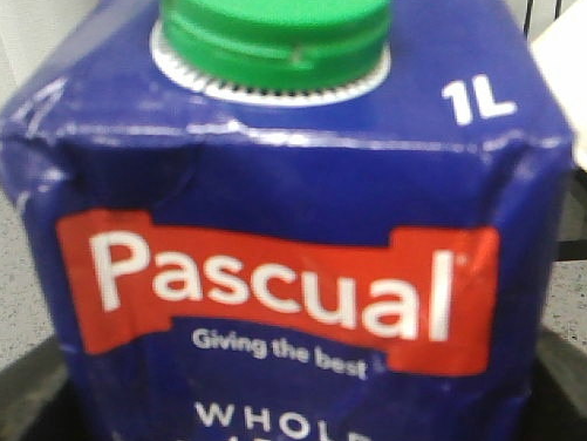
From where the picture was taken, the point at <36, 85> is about 6.7 cm away.
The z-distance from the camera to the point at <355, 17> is 6.0 cm.
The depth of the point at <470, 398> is 7.3 cm.
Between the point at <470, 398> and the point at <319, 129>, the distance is 3.9 cm.
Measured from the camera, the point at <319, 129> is 5.9 cm away.
